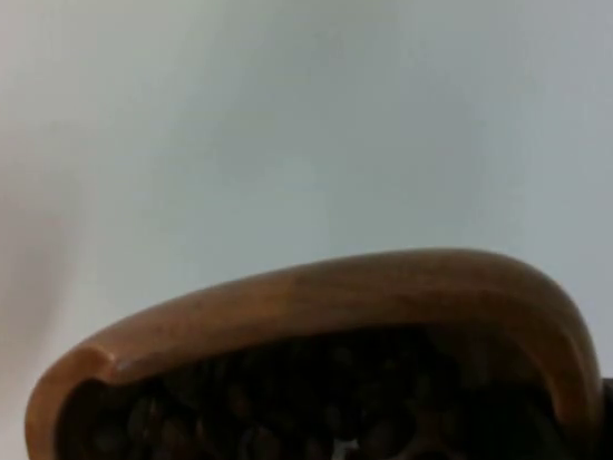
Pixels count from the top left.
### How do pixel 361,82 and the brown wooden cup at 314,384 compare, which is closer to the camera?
The brown wooden cup at 314,384

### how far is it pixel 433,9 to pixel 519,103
Around 7.5 cm

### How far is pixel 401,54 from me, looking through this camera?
Around 40.6 cm

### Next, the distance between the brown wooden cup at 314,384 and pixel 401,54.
Around 31.6 cm

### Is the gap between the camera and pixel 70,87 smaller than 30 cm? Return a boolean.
False

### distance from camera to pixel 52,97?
Around 39.3 cm

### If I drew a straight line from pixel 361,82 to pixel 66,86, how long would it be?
Around 17.1 cm

